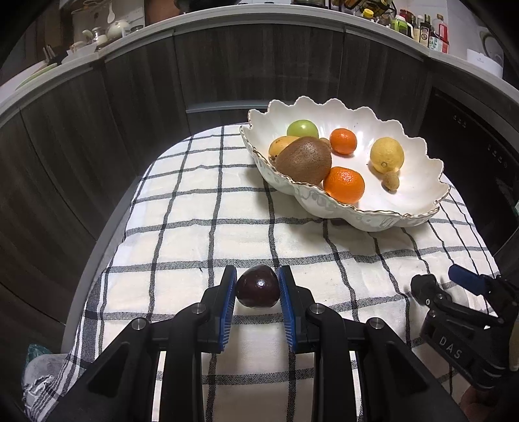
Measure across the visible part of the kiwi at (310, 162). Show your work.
Actual size ≈ 5.0 cm
Endpoints: (286, 147), (328, 173)
Size in pixels = √((328 − 286)² + (173 − 147)²) = 49 px
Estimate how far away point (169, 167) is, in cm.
28.8
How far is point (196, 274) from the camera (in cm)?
17.2
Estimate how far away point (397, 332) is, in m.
0.124
